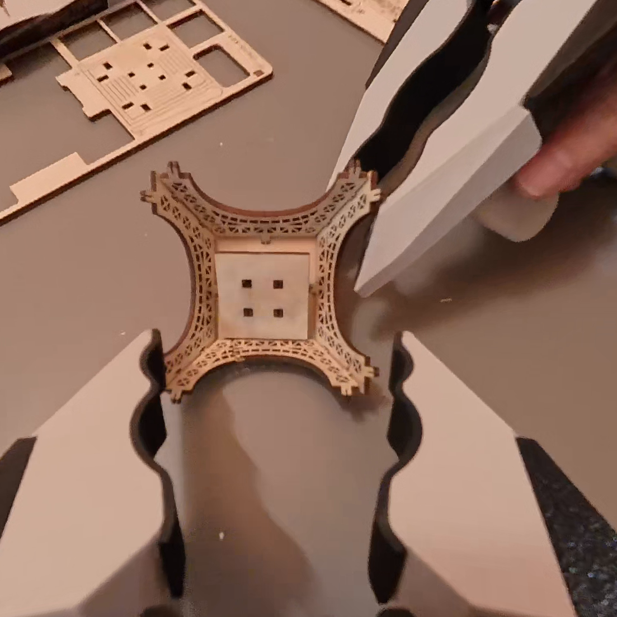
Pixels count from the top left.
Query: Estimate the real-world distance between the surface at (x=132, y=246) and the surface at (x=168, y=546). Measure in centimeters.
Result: ~15.3 centimeters
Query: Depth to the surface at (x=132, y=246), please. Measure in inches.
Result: ~7.6 inches
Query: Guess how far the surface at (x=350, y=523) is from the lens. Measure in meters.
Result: ~0.145 meters
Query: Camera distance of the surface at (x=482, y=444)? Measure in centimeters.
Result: ~8.9 centimeters
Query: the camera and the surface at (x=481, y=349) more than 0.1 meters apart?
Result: yes
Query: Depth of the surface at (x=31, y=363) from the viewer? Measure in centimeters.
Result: ~16.5 centimeters
